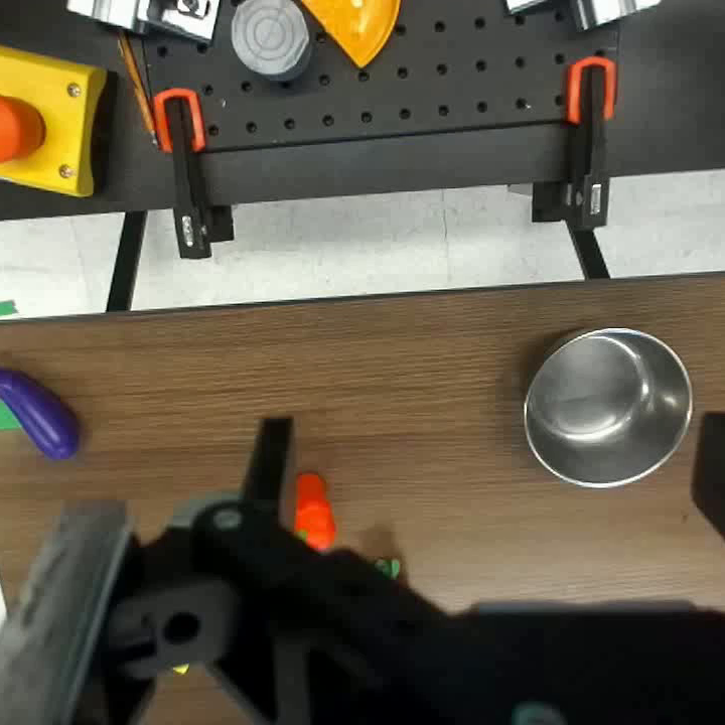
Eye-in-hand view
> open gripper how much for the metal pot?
116mm
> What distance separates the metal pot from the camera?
569mm
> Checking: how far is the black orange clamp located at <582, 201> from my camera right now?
483mm
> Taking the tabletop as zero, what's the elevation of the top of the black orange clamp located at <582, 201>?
43mm
